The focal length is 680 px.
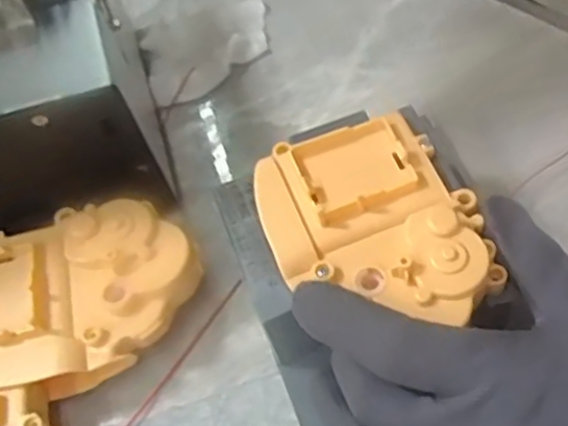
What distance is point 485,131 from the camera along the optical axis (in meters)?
0.33

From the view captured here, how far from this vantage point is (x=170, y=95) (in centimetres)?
36.7

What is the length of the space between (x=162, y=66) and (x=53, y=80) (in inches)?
4.34

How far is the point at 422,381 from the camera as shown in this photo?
8.01 inches

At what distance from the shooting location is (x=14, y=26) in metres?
0.29

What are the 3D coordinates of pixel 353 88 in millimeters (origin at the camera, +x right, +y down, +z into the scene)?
(38, -64, 361)

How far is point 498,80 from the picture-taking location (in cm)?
34.9

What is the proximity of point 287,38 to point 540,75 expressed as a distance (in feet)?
0.45

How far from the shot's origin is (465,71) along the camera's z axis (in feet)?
1.17

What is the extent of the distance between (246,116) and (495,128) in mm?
126

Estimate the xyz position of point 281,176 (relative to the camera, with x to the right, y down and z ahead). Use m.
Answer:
(0.001, -0.013, 0.265)

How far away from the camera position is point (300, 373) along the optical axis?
268mm

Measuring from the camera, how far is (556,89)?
34.1 cm

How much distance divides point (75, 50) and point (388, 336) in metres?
0.16

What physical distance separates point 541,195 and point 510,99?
58 millimetres

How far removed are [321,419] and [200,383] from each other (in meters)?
0.06

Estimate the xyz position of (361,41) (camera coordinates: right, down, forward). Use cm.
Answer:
(4.4, -9.2, 37.9)

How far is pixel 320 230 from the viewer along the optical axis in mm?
249
